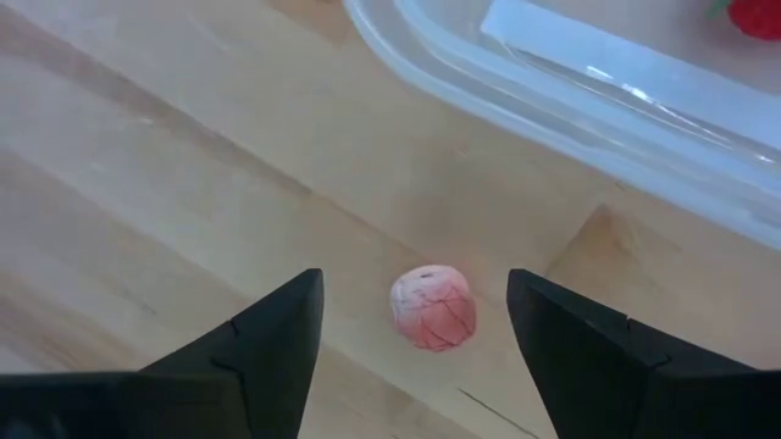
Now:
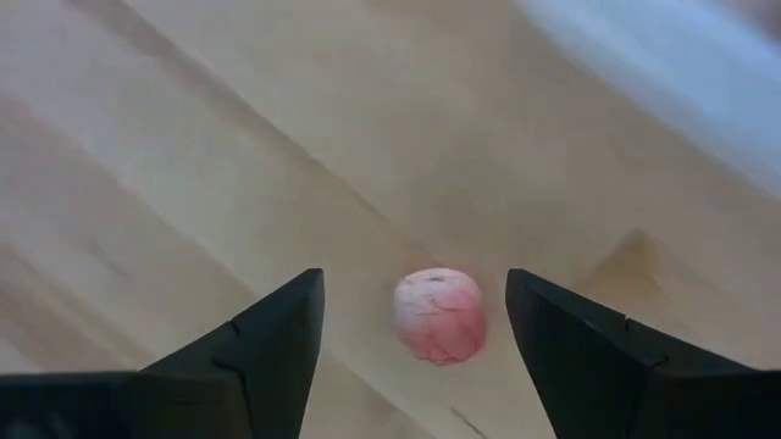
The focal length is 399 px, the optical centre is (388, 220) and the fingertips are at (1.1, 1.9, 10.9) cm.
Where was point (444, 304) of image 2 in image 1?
[434, 296]
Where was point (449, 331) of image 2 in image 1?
[441, 320]
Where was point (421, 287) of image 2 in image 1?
[413, 284]
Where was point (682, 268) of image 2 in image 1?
[646, 235]
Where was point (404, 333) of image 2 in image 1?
[401, 326]
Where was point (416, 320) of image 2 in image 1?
[411, 313]
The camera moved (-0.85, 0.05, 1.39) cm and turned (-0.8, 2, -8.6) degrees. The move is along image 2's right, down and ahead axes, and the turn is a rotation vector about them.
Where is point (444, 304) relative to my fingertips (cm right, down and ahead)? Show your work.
Match in image 1: (434, 296)
Lens distortion: small
Corrected for the turn = (434, 296) rotated by (0.8, -2, 8.6) degrees = (409, 295)
Parallax in x = 409 - 444 = -35 px
Pixels from centre = 409 - 388 = 21 px
Depth = (focal length * move right - pixels from centre * move ahead) / parallax = (399 * (-0.85) - 21 * 1.39) / (-35) = (-339.15 - 29.19) / (-35) = -368.34 / (-35) = 10.5 cm
Right of the camera = (x - centre x) * depth / focal length = (444 - 388) * 10.5 / 399 = 1.5 cm
Down from the camera = (y - centre y) * depth / focal length = (304 - 220) * 10.5 / 399 = 2.2 cm
From the fingertips = (right, down, depth) - fingertips = (1.5, 2.2, 10.5) - (1.1, 1.9, 10.9) = (0.4, 0.3, -0.4) cm
Would closing now pinch that exact spot? yes
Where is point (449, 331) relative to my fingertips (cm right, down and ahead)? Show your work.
Match in image 1: (441, 320)
Lens distortion: small
Corrected for the turn = (441, 320) rotated by (0.8, -2, 8.6) degrees = (412, 319)
Parallax in x = 412 - 449 = -37 px
Pixels from centre = 412 - 388 = 24 px
Depth = (focal length * move right - pixels from centre * move ahead) / parallax = (399 * (-0.85) - 24 * 1.39) / (-37) = (-339.15 - 33.36) / (-37) = -372.51 / (-37) = 10.1 cm
Right of the camera = (x - centre x) * depth / focal length = (449 - 388) * 10.1 / 399 = 1.5 cm
Down from the camera = (y - centre y) * depth / focal length = (331 - 220) * 10.1 / 399 = 2.8 cm
From the fingertips = (right, down, depth) - fingertips = (1.5, 2.8, 10.1) - (1.1, 1.9, 10.9) = (0.4, 0.9, -0.8) cm
Would closing now pinch that exact spot? yes
